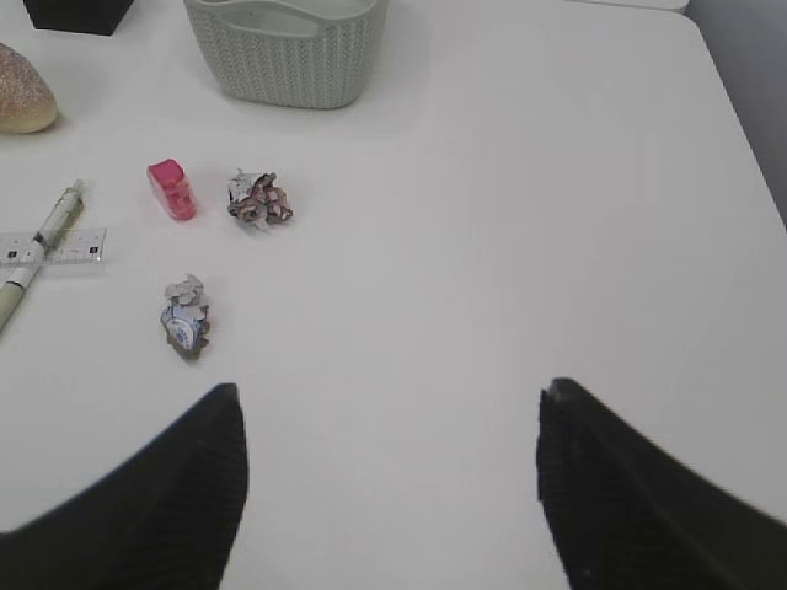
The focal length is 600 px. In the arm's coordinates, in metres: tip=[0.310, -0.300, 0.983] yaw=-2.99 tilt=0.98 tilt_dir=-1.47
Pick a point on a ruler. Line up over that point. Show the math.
Ruler: at (80, 246)
Where the gripper would land: (349, 550)
Offset right in the image ~ -0.179 m
Offset up in the image ~ 0.185 m
Image right, in the arm's axes = (cos(yaw), sin(yaw)) = (cos(-2.99), sin(-2.99)) = (-0.989, -0.151)
Image up, in the arm's axes = (-sin(yaw), cos(yaw)) = (0.151, -0.989)
Move = offset right * image right + offset up * image up = -0.179 * (-0.989, -0.151) + 0.185 * (0.151, -0.989) = (0.205, -0.156) m
Target = tip + move = (0.310, -0.300) + (0.205, -0.156) = (0.515, -0.456) m
Length of the move = sqrt(0.205**2 + (-0.156)**2) = 0.258 m
Lined up before the move (within 0.02 m)? 0.258 >= 0.02, so no
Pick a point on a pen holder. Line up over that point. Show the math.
Pen holder: at (304, 54)
Where the gripper would land: (349, 550)
Offset right in the image ~ -0.042 m
Offset up in the image ~ 0.338 m
Image right, in the arm's axes = (cos(yaw), sin(yaw)) = (cos(-2.99), sin(-2.99)) = (-0.989, -0.151)
Image up, in the arm's axes = (-sin(yaw), cos(yaw)) = (0.151, -0.989)
Move = offset right * image right + offset up * image up = -0.042 * (-0.989, -0.151) + 0.338 * (0.151, -0.989) = (0.093, -0.328) m
Target = tip + move = (0.310, -0.300) + (0.093, -0.328) = (0.403, -0.628) m
Length of the move = sqrt(0.093**2 + (-0.328)**2) = 0.341 m
Lined up before the move (within 0.02 m)? 0.341 >= 0.02, so no
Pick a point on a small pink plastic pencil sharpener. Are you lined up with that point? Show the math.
Small pink plastic pencil sharpener: at (170, 184)
Where the gripper would land: (349, 550)
Offset right in the image ~ -0.125 m
Offset up in the image ~ 0.223 m
Image right, in the arm's axes = (cos(yaw), sin(yaw)) = (cos(-2.99), sin(-2.99)) = (-0.989, -0.151)
Image up, in the arm's axes = (-sin(yaw), cos(yaw)) = (0.151, -0.989)
Move = offset right * image right + offset up * image up = -0.125 * (-0.989, -0.151) + 0.223 * (0.151, -0.989) = (0.157, -0.202) m
Target = tip + move = (0.310, -0.300) + (0.157, -0.202) = (0.467, -0.502) m
Length of the move = sqrt(0.157**2 + (-0.202)**2) = 0.256 m
Lined up (within 0.02 m)? 0.256 >= 0.02, so no
